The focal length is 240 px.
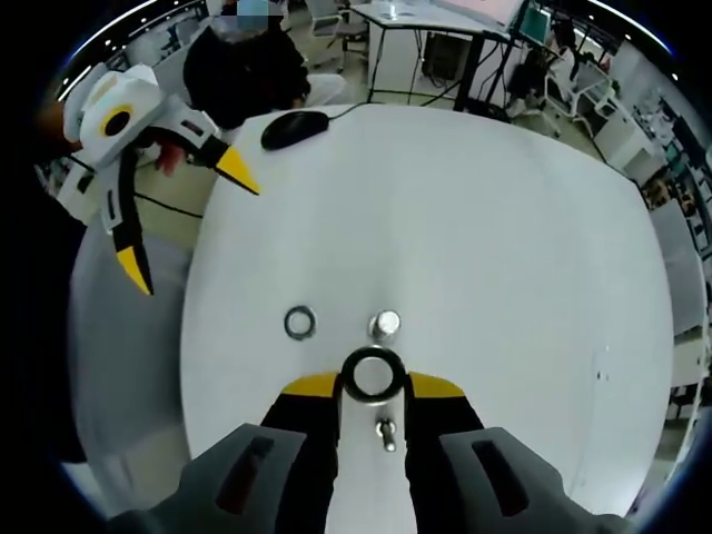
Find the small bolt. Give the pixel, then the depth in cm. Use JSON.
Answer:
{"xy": [386, 427], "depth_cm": 18.1}

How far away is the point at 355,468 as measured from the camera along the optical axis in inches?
7.02

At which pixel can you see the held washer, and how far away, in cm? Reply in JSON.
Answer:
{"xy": [346, 375], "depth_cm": 12.2}

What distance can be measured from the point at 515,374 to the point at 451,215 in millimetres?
201

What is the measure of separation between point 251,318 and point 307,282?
0.074 m

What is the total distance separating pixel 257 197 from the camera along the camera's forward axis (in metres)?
0.277

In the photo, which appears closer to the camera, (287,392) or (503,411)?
(287,392)

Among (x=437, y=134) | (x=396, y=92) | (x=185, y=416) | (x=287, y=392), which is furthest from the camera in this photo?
(x=396, y=92)

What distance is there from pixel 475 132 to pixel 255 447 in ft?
1.463

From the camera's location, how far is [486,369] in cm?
20.8

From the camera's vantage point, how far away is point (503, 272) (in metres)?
0.241

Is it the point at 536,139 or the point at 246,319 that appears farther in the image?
the point at 536,139

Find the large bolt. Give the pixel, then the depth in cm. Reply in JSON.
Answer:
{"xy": [386, 323], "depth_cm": 16.3}

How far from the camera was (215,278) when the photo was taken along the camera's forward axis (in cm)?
24.4

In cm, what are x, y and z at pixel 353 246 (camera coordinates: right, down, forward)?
(-1.2, -2.8, 25.2)

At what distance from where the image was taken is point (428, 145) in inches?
11.87

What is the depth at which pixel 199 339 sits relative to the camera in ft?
0.725

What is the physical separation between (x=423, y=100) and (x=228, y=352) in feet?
6.321

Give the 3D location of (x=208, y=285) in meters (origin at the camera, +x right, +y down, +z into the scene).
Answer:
(-0.188, 0.016, 0.241)

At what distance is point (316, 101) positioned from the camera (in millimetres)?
745
